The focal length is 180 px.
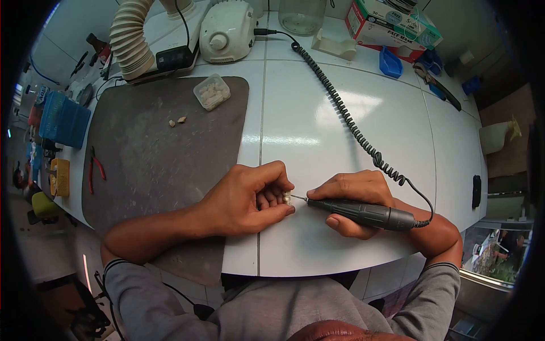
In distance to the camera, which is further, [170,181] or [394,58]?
[394,58]

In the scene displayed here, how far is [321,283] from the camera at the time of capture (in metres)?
0.316

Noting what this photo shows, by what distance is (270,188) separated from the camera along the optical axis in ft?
0.819

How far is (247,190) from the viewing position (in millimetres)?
199

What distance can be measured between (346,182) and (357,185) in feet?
0.047

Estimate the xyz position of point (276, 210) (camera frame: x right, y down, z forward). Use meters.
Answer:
(0.002, 0.059, 0.223)

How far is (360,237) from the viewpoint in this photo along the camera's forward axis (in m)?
0.188

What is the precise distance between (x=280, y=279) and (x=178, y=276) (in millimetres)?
249

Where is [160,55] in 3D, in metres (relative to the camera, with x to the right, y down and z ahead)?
(-0.219, -0.211, 0.232)

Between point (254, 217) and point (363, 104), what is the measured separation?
0.279 m

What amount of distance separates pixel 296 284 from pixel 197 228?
11.04 inches

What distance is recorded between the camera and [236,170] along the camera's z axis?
0.692 ft

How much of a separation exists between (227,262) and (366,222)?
22.5cm

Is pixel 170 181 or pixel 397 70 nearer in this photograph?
pixel 170 181

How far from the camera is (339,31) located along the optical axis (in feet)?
1.032

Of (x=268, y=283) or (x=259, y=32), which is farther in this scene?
(x=268, y=283)

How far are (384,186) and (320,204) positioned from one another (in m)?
0.086

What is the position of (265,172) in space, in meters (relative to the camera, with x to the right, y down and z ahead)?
(-0.011, 0.008, 0.208)

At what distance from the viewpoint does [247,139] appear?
0.915 ft

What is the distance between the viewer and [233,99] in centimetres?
28.2

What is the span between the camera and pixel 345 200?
20.0 cm
